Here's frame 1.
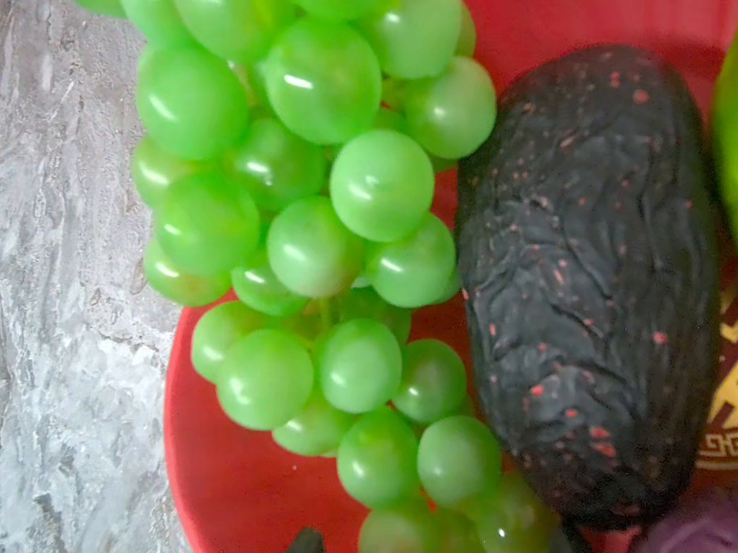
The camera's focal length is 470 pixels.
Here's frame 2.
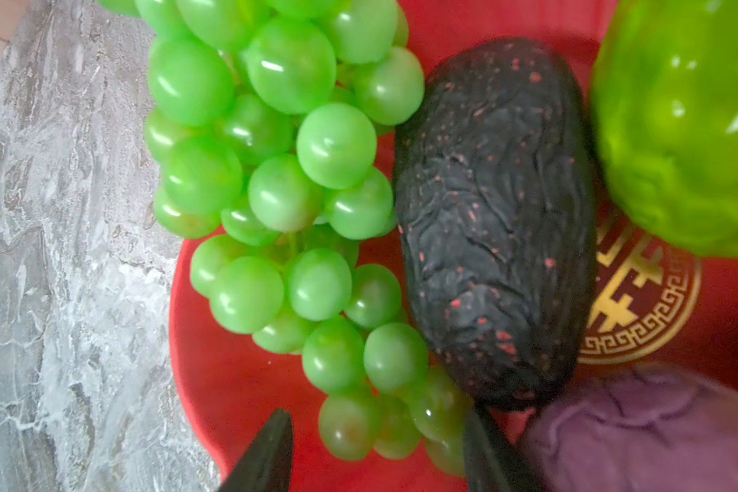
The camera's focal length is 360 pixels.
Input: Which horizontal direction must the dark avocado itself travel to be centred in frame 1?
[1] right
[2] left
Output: 2
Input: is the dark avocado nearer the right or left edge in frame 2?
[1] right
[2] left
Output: 1
